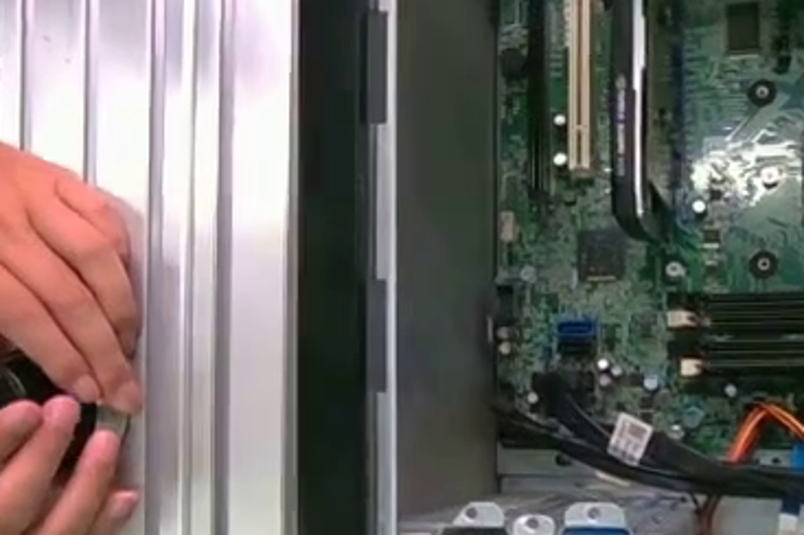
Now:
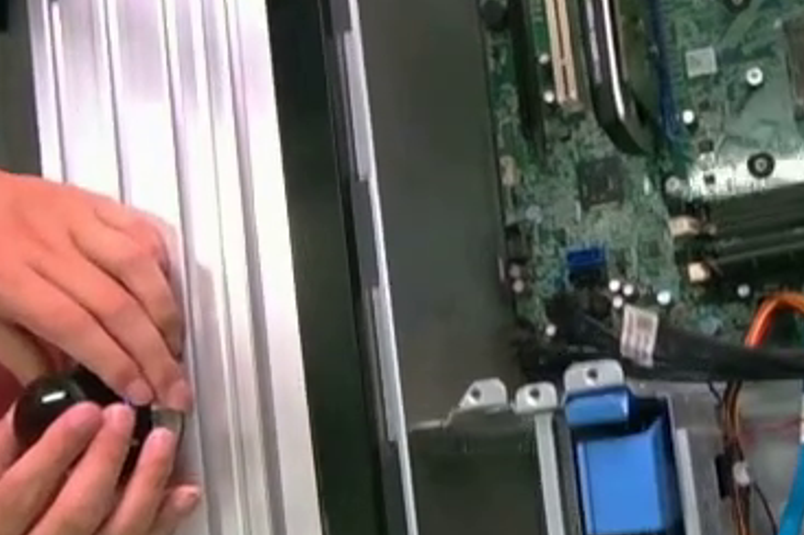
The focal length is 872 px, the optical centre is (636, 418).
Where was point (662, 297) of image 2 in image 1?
[649, 382]
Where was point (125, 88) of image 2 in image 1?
[102, 54]
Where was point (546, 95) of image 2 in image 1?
[557, 157]
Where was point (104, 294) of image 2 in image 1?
[58, 285]
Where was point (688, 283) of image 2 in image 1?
[677, 373]
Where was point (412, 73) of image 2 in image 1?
[434, 146]
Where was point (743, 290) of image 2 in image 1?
[731, 390]
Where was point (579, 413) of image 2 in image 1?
out of view
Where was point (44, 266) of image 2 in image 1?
out of view
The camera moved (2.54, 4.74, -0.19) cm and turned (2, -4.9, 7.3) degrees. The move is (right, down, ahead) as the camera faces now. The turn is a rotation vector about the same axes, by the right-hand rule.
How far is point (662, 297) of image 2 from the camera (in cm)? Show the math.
Match in image 1: (649, 382)
Lens distortion: small
Corrected for the turn = (649, 382) rotated by (-2, 4.9, -7.3) degrees = (721, 406)
Parallax in y = 406 - 297 = 109 px
Pixels from centre = 406 - 418 = -12 px
Depth = (focal length * move down - pixels from centre * move ahead) / parallax = (872 * 4.74 - (-12) * (-0.19)) / 109 = (4133.28 - 2.28) / 109 = 4131 / 109 = 37.9 cm
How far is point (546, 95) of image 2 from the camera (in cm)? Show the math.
Match in image 1: (557, 157)
Lens distortion: small
Corrected for the turn = (557, 157) rotated by (-2, 4.9, -7.3) degrees = (602, 198)
Parallax in y = 198 - 95 = 103 px
Pixels from centre = 198 - 418 = -220 px
Depth = (focal length * move down - pixels from centre * move ahead) / parallax = (872 * 4.74 - (-220) * (-0.19)) / 103 = (4133.28 - 41.8) / 103 = 4091.48 / 103 = 39.7 cm
